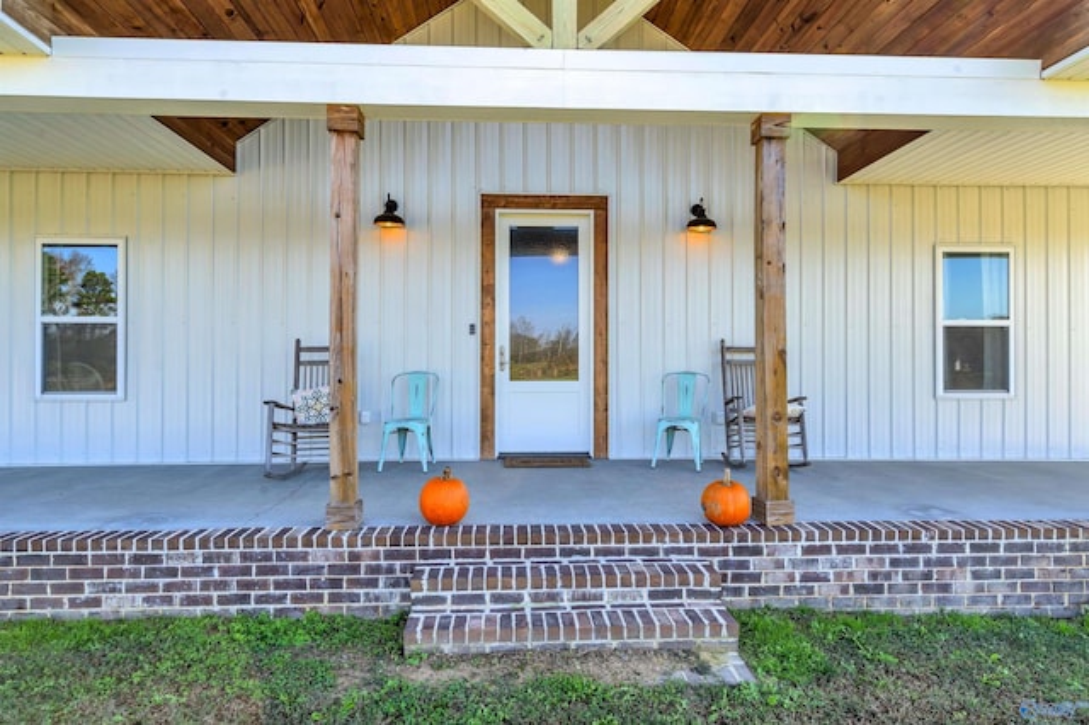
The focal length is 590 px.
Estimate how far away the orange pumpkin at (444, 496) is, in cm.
279.5
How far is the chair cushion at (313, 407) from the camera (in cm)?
409.0
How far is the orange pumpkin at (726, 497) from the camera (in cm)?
282.2
